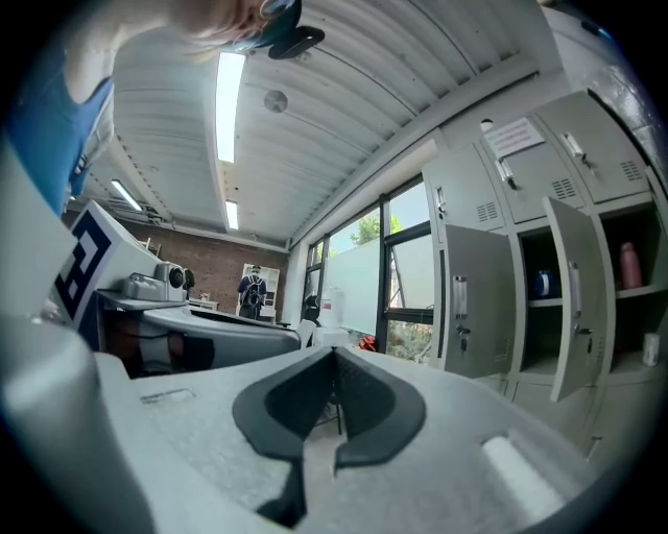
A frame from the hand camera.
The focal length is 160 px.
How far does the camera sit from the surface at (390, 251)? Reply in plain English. Approximately 6.1 ft.
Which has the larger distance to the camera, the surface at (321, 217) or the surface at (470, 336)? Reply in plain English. My answer is the surface at (321, 217).
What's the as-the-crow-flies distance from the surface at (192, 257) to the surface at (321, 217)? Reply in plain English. Looks like 13.0 ft.
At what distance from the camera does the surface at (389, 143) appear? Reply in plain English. Estimated at 4.8 ft.
